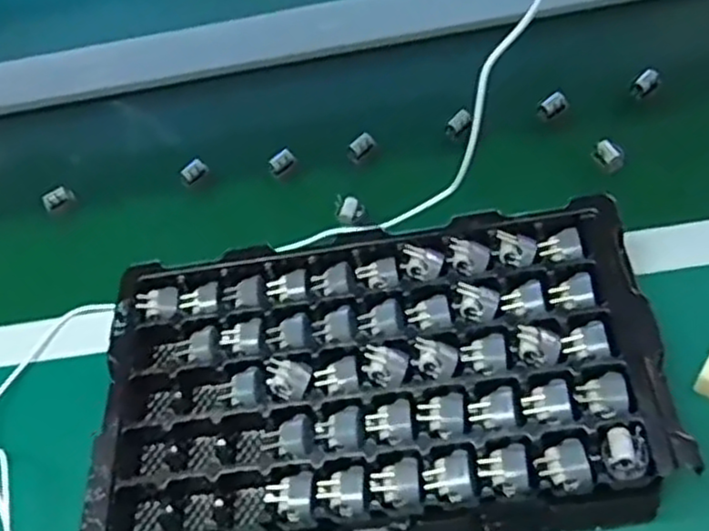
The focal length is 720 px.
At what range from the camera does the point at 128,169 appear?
1499 mm

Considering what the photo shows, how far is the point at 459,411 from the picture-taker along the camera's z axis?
0.439 meters

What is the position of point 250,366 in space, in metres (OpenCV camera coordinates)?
(-0.069, 0.068, 0.482)

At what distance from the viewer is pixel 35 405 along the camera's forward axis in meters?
0.578

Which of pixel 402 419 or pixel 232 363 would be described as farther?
pixel 232 363

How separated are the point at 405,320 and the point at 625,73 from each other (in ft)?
1.988

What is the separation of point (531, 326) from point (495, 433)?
0.077m

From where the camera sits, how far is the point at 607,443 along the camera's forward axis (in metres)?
0.417

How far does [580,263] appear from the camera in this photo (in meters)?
0.476

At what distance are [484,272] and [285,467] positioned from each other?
18.2 cm

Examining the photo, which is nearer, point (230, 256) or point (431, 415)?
point (431, 415)

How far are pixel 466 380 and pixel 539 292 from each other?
7.8cm

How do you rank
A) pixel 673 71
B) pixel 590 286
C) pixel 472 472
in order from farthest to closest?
pixel 673 71 > pixel 590 286 > pixel 472 472

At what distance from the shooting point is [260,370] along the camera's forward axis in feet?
1.565

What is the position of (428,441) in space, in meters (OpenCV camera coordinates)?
(0.044, 0.106, 0.429)

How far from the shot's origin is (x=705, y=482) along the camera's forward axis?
0.466 meters

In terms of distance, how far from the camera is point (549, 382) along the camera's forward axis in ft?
1.442

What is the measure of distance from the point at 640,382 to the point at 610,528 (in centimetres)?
10.9

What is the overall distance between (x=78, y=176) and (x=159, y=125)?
21.8 centimetres

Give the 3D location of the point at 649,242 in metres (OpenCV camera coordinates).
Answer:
(0.257, -0.020, 0.615)

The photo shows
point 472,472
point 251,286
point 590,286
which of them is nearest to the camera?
point 472,472

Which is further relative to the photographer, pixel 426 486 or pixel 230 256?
pixel 230 256

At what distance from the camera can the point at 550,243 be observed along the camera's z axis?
1.634ft
